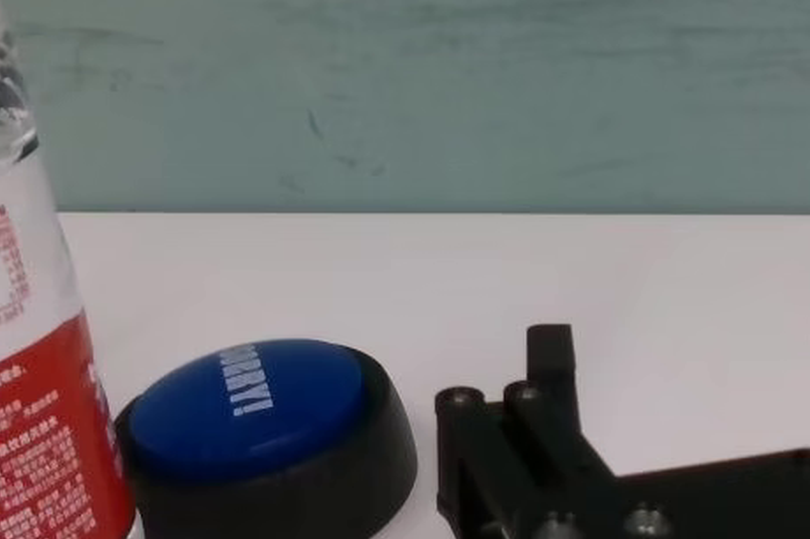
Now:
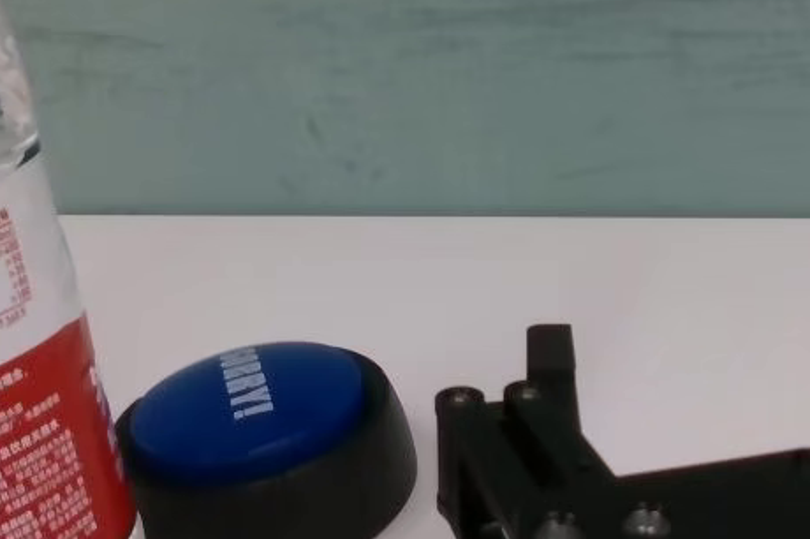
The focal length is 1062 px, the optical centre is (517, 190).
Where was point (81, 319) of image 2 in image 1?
[80, 316]
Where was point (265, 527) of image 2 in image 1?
[264, 524]
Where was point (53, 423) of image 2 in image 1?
[52, 420]
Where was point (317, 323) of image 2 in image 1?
[317, 320]
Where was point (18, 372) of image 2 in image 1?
[16, 369]
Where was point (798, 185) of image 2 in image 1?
[799, 182]
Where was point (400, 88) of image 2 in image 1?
[400, 85]
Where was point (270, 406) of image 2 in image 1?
[270, 402]
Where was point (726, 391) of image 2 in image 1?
[727, 388]
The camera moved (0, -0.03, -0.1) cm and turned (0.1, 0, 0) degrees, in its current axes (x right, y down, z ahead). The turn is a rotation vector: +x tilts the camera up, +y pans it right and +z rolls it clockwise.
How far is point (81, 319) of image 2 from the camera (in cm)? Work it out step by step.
Match in image 1: (80, 316)
Lens distortion: small
Without the rotation = (80, 316) rotated by (-0.1, 0, 0) degrees = (80, 318)
Disparity in x = 80 - 81 = -1 px, too small to triangulate
Depth ≈ 23.0 cm
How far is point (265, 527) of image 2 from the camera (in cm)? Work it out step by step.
Match in image 1: (264, 524)
Lens distortion: small
Without the rotation = (264, 524) rotated by (-0.1, 0, 0) degrees = (264, 526)
Disparity in x = 264 - 265 = -1 px, too small to triangulate
Depth ≈ 27.2 cm
